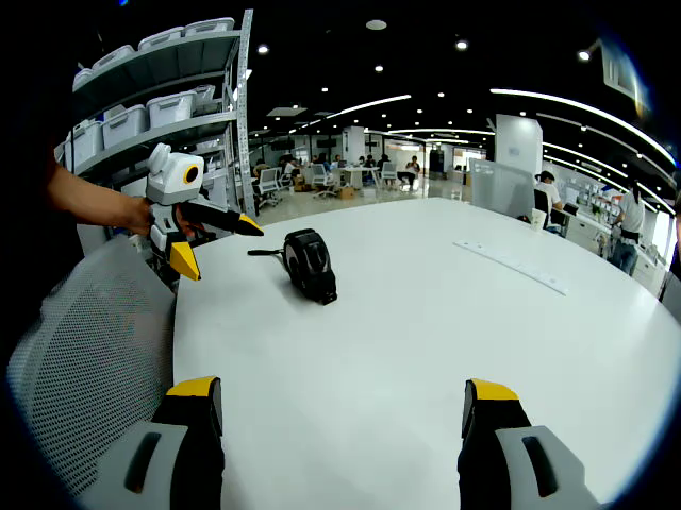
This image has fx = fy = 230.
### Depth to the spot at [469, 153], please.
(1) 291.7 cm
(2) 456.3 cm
2

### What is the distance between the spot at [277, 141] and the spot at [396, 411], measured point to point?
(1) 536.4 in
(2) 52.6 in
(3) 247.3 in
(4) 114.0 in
3

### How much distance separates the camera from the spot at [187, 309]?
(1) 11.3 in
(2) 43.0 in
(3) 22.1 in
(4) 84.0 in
1

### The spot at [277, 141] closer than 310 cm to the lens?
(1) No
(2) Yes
1

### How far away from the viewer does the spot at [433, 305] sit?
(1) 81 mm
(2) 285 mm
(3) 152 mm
2

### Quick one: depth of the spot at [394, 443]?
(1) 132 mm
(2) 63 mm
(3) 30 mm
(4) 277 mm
1

